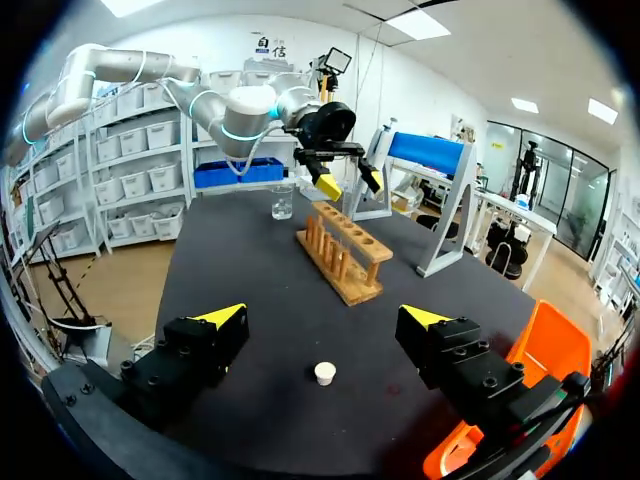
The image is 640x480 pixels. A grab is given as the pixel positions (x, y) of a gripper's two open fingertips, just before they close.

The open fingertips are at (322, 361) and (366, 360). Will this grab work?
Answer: No

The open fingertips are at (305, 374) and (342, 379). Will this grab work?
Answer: Yes

